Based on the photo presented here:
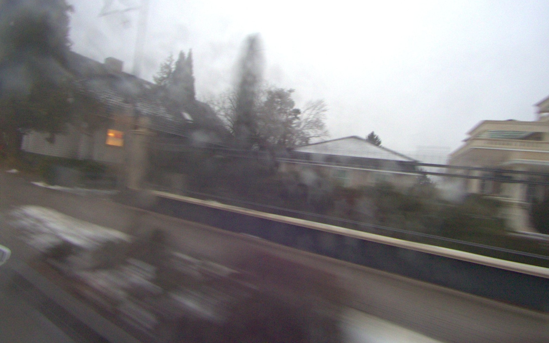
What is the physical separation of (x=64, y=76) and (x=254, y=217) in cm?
1394

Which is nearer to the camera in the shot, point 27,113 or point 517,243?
point 517,243

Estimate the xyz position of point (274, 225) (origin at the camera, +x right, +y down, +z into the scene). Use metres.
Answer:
(-0.03, 0.95, 6.05)

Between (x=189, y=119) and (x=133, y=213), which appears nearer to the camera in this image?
(x=133, y=213)

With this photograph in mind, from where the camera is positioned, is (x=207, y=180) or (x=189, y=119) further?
(x=189, y=119)

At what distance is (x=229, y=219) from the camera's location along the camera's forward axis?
21.9ft

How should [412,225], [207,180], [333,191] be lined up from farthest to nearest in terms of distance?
[207,180] > [333,191] > [412,225]

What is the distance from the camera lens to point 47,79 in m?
13.3

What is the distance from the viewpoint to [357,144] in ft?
64.4

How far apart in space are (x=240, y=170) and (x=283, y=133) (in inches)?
495

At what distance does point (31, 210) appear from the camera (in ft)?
20.7

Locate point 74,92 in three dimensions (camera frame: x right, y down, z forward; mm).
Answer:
(-11801, -4891, 16565)

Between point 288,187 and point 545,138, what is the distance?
23.6 meters

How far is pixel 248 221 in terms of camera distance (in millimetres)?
6360

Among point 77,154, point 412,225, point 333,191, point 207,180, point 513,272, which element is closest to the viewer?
point 513,272

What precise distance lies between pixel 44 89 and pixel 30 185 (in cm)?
459

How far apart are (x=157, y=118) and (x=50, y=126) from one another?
7375 mm

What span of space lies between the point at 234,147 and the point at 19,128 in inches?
569

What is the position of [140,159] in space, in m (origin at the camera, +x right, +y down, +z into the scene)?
(-4.04, -0.56, 8.41)

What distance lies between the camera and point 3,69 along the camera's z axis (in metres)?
12.4

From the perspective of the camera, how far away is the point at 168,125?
2095 centimetres

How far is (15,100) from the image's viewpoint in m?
12.5

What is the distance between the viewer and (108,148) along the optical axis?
17.6 metres
